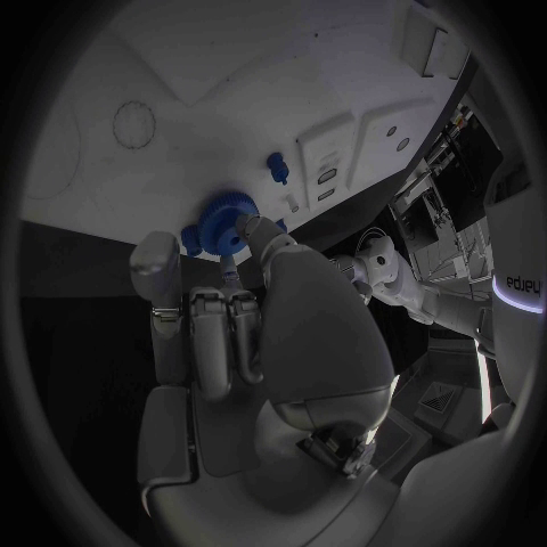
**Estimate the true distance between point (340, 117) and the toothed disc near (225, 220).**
It comes to 12.1 centimeters.

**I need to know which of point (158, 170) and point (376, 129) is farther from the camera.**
Point (376, 129) is further.

